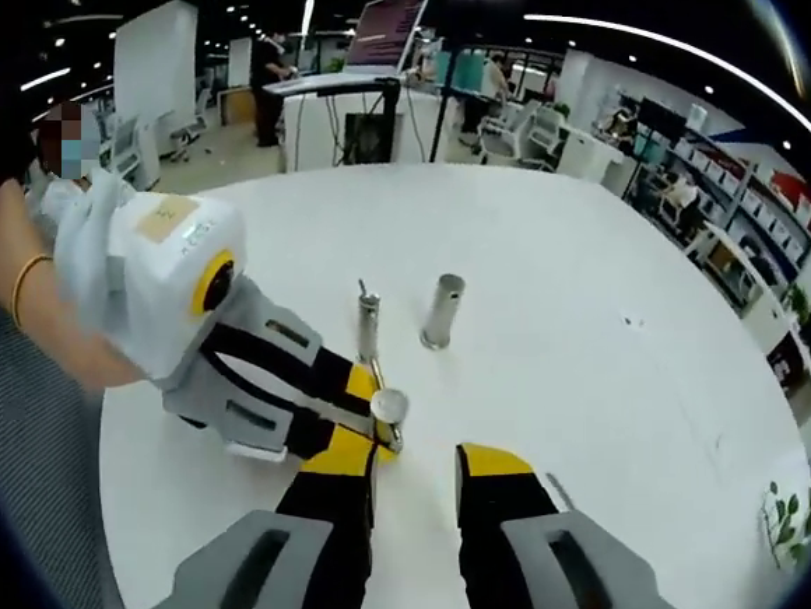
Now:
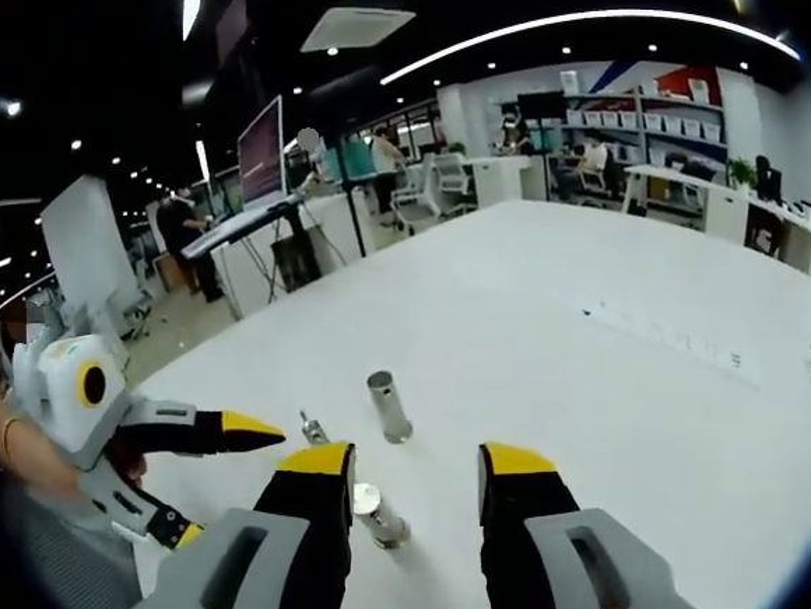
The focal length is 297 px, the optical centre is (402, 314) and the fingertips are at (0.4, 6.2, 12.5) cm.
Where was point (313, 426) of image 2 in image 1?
[372, 301]
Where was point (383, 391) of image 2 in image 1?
[451, 295]
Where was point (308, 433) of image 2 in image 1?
[365, 304]
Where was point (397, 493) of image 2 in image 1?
[417, 398]
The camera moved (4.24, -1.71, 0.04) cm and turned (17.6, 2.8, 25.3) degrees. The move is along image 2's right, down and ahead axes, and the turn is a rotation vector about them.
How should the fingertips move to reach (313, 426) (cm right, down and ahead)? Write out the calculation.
Same point in image 1: (372, 301)
Lens distortion: too large to triangulate
Depth by eye ≈ 18.2 cm
Right of the camera ≈ -5.9 cm
Down from the camera ≈ 7.5 cm
Offset = (right, down, depth) - fingertips = (-5.9, 7.5, 18.2) - (0.4, 6.2, 12.5) = (-6.3, 1.3, 5.7) cm
If I closed now, would that point be between the fingertips? no
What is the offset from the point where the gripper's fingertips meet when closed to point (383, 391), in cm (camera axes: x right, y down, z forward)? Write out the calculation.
Same point in image 1: (451, 295)
Lens distortion: small
Corrected for the turn = (451, 295) rotated by (-17.6, -2.8, -25.3) degrees = (444, 368)
Parallax in x = 444 - 383 = 61 px
Pixels from centre = 444 - 402 = 42 px
Depth = (focal length × move right - pixels from centre × move ahead) / parallax = (297 × 4.24 - 42 × 0.04) / 61 = (1259.28 - 1.68) / 61 = 1257.6 / 61 = 20.6 cm
Right of the camera = (x - centre x) × depth / focal length = (383 - 402) × 20.6 / 297 = -1.3 cm
Down from the camera = (y - centre y) × depth / focal length = (391 - 314) × 20.6 / 297 = 5.3 cm
Offset = (right, down, depth) - fingertips = (-1.3, 5.3, 20.6) - (0.4, 6.2, 12.5) = (-1.7, -0.9, 8.1) cm
If I closed now, would that point be between the fingertips? no
